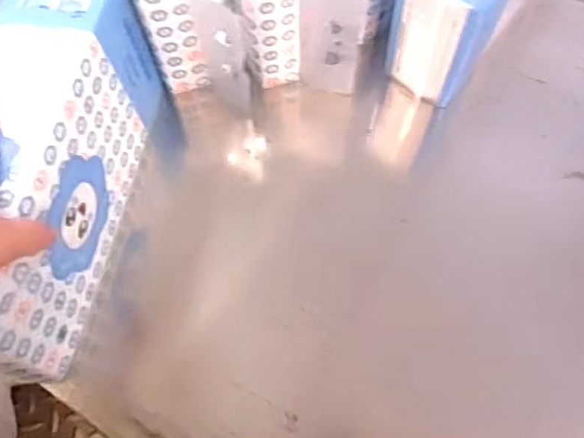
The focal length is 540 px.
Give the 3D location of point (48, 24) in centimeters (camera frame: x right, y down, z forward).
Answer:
(-19.8, -16.2, 44.1)

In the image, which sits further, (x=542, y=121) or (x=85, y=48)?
(x=542, y=121)

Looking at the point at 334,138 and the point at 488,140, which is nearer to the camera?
the point at 488,140

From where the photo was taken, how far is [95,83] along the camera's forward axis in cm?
45.2

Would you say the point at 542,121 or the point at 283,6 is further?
the point at 542,121

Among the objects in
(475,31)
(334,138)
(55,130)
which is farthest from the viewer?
(334,138)

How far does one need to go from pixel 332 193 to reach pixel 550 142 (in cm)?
28.5

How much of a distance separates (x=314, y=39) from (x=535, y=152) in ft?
0.897

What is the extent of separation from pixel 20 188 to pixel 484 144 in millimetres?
485

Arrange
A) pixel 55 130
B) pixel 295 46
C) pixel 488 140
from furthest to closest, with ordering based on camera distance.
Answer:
pixel 488 140
pixel 295 46
pixel 55 130

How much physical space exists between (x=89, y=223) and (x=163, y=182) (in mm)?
236

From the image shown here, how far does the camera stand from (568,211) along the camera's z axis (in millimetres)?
551

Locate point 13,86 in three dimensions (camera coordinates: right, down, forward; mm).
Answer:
(-210, -103, 418)

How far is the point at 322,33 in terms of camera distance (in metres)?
0.552

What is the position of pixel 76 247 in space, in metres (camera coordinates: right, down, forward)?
(-0.174, 0.020, 0.463)

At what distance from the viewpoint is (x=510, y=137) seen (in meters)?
0.600

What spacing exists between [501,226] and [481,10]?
26.3 centimetres

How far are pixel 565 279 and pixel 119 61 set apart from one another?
0.491 metres

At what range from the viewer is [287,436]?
47.0cm

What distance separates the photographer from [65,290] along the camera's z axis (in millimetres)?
459

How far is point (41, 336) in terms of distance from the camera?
1.434ft

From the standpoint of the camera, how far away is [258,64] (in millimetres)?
563

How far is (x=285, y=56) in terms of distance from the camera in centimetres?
55.8
